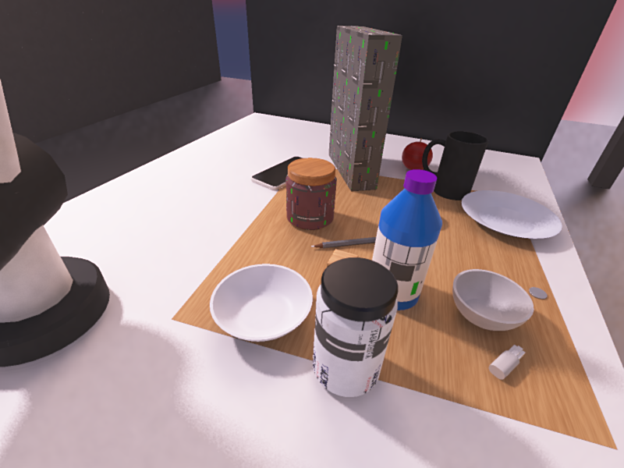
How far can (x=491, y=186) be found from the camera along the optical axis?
26.69 inches

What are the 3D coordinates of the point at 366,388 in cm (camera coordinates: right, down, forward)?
(4.9, 14.0, 29.7)

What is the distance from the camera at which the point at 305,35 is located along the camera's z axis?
0.88 meters

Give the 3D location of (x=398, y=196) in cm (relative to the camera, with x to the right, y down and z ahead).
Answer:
(9.1, -3.9, 34.3)

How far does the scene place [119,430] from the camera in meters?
0.28

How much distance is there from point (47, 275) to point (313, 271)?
0.960 feet

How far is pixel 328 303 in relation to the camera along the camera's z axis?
0.25 m

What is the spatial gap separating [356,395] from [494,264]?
30.1cm

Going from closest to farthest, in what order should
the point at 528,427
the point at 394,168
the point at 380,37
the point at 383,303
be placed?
the point at 383,303 < the point at 528,427 < the point at 380,37 < the point at 394,168

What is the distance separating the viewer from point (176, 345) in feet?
1.13

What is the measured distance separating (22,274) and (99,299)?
0.08m

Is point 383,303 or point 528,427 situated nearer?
point 383,303

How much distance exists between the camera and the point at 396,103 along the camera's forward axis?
0.89m

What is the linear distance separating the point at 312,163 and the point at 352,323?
318 millimetres

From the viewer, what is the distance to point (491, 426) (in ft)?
0.95

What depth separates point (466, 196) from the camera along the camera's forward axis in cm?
59.6

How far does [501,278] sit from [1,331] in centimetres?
53.5

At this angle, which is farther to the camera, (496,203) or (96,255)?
(496,203)

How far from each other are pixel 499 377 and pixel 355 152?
40.8cm

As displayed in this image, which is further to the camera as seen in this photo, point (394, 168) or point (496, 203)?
point (394, 168)

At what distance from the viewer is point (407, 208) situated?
0.33 metres

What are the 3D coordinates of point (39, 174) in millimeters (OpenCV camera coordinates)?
(-255, -56, 305)

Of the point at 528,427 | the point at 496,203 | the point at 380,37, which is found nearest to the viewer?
the point at 528,427
